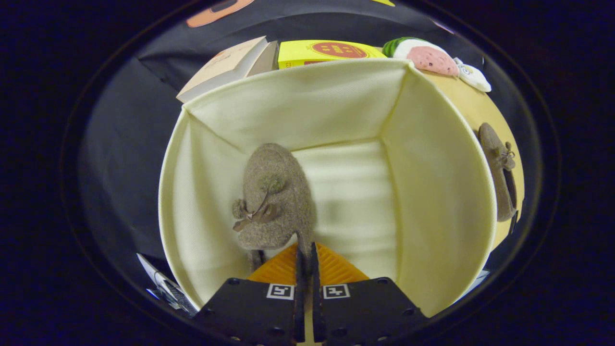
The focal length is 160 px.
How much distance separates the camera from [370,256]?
16.4 centimetres

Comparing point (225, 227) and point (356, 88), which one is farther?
point (225, 227)

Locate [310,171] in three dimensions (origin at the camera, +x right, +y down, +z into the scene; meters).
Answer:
(-0.002, -0.006, 0.209)

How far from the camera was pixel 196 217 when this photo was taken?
97 mm

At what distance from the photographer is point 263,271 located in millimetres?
80

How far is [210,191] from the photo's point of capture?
0.409 feet

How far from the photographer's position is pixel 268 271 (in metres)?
0.081

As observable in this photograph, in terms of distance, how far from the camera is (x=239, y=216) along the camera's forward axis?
5.92 inches

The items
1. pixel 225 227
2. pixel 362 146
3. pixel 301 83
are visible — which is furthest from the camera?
pixel 362 146

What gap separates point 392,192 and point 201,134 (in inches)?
9.16

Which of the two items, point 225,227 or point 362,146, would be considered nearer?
point 225,227

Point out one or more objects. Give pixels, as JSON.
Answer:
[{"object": "open cream fabric storage box", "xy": [432, 192]}, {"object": "tan tabletop", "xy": [473, 108]}, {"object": "grey-brown felt shoe", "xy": [274, 192]}, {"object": "yellow carton", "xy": [326, 53]}, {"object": "beige carton", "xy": [226, 67]}]

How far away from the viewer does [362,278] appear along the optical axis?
0.232 ft

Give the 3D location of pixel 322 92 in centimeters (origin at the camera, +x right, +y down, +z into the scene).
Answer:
(0.8, -7.3, 10.3)

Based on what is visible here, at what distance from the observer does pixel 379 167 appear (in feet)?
0.646

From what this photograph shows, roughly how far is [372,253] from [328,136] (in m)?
0.180

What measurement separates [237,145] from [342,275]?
17.5 cm

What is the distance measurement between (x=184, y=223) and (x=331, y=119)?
0.556ft
